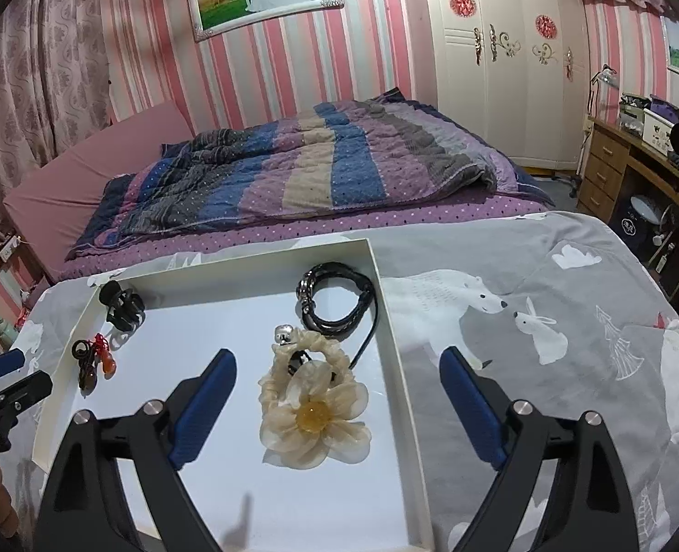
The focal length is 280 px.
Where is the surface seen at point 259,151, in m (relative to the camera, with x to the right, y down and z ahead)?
(-0.405, -0.627, 1.289)

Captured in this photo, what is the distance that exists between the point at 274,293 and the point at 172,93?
115.93 inches

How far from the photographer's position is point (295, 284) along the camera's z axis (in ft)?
0.854

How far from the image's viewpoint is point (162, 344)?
0.744 feet

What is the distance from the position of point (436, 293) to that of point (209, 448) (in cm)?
21.8

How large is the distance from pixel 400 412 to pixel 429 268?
0.466 feet

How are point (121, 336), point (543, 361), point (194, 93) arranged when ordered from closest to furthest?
point (543, 361), point (121, 336), point (194, 93)

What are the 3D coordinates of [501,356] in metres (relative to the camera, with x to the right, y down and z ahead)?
(0.120, 0.060, 0.179)

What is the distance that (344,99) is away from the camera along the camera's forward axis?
7.212ft

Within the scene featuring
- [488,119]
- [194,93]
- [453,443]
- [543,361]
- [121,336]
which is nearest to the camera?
[453,443]

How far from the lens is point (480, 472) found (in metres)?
0.125

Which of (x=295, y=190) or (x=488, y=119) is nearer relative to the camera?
(x=295, y=190)

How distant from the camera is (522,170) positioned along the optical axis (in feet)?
2.758

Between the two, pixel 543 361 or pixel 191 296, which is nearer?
pixel 543 361

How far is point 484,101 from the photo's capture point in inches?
64.02

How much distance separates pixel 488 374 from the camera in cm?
17.2

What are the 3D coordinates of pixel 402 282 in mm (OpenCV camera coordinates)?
(56, 6, 248)

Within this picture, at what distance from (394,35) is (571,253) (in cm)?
257.1

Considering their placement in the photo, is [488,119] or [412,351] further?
[488,119]

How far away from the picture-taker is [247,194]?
941 mm

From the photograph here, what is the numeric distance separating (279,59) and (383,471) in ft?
8.966

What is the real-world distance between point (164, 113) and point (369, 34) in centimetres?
195.8

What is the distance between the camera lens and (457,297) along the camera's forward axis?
0.225 m
